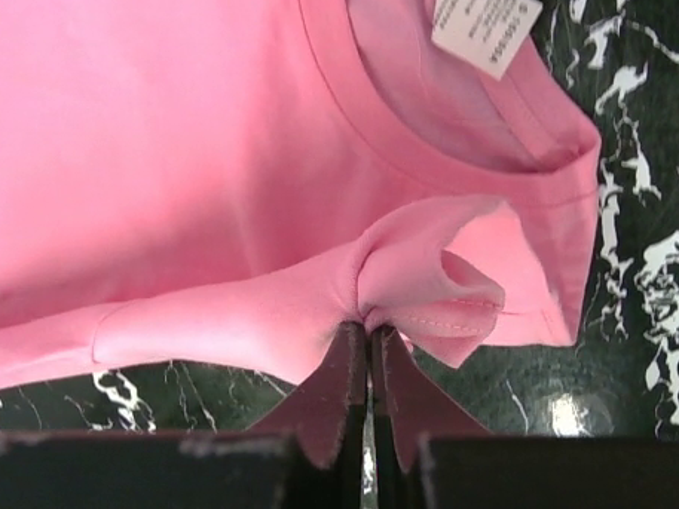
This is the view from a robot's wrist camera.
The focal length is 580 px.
Input: Is it the white neck label at pixel 485,12 or the point at 342,359 that's farther from the camera?
A: the point at 342,359 B: the white neck label at pixel 485,12
Output: B
Input: Can you measure the point at 571,347 to the white neck label at pixel 485,12?
A: 0.16 m B: 0.35 m
Output: A
Input: What's the distance to the point at 336,410 from the camera position?
A: 0.28 m B: 0.05 m C: 0.16 m D: 0.09 m
Output: D
Input: What's the camera depth reading for the point at 571,347?
A: 0.28 m B: 0.53 m
Output: A
Input: How far back from the lens is the point at 615,144?
A: 0.12 m B: 0.23 m C: 0.06 m D: 0.45 m
Output: B
Input: Relative to the camera, is the point at 336,98 nearer than the point at 128,281?
A: Yes B: No
Output: A
Input: Compute the norm of the vector from the point at 128,281 to the point at 336,98.
A: 0.10 m B: 0.15 m C: 0.07 m D: 0.05 m
Output: B
